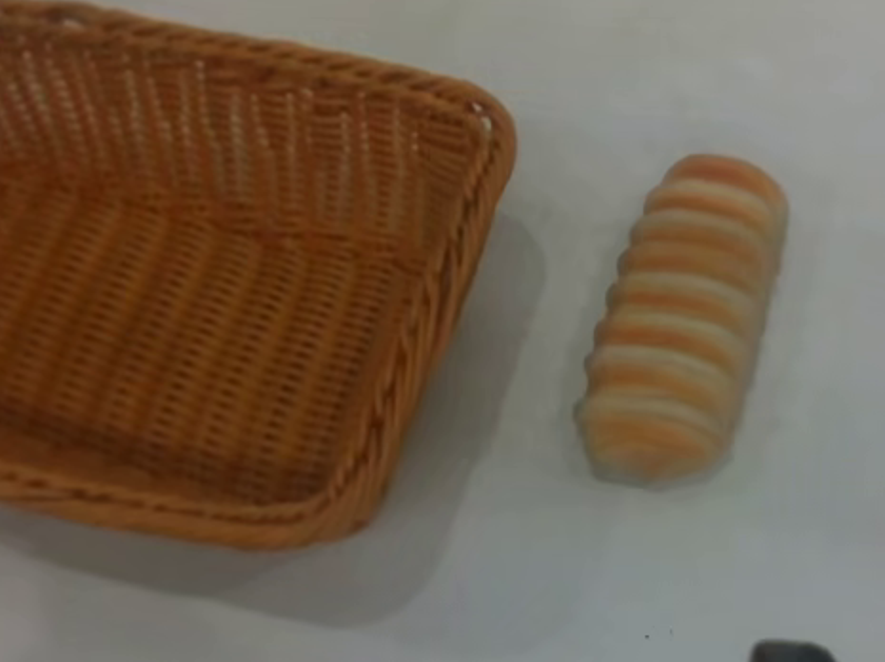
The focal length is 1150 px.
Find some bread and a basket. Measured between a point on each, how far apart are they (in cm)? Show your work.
Bread: pixel (682, 314), depth: about 45.1 cm
Basket: pixel (453, 257), depth: about 42.9 cm
Offset across the image: about 9.0 cm
Depth offset = 45.1 - 42.9 = 2.2 cm
Distance = sqrt(offset across the image^2 + depth offset^2) = sqrt(9.0^2 + 2.2^2) = 9.3 cm
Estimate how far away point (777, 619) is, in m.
0.438
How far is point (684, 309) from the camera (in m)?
0.452
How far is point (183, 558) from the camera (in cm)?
48.1
